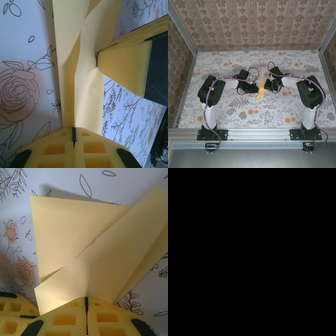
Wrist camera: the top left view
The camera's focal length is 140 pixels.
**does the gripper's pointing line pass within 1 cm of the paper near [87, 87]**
nope

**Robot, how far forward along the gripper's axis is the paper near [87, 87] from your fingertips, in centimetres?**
2.0 cm

